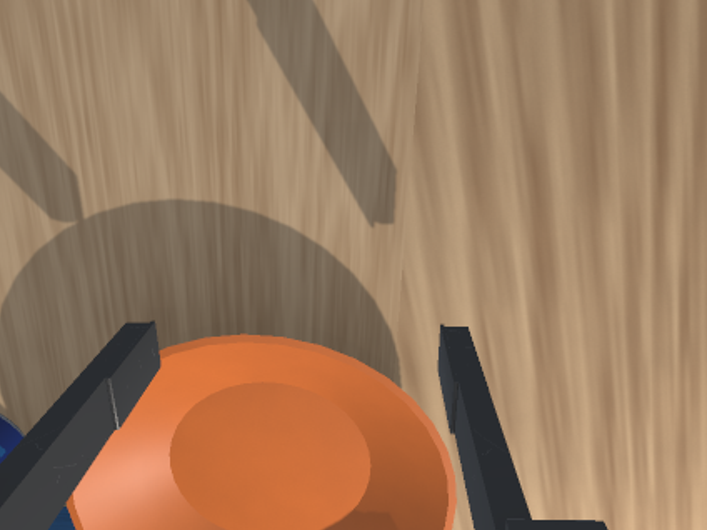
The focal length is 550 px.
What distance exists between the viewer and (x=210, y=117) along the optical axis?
177 millimetres

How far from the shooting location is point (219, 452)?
0.226 m

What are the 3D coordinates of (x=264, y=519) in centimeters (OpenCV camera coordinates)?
(-3.7, 10.8, 24.0)

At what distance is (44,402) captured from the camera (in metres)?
0.224

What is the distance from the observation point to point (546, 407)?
0.219 metres

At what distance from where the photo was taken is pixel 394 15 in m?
0.163

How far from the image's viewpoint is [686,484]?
23.2cm

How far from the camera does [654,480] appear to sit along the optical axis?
23.2cm

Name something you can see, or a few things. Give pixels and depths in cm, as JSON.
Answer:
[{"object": "plate", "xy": [269, 489], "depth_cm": 23.3}]

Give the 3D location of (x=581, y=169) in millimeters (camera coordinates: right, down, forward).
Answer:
(76, -32, 180)

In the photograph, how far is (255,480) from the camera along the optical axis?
232mm

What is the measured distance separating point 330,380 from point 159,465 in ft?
0.273
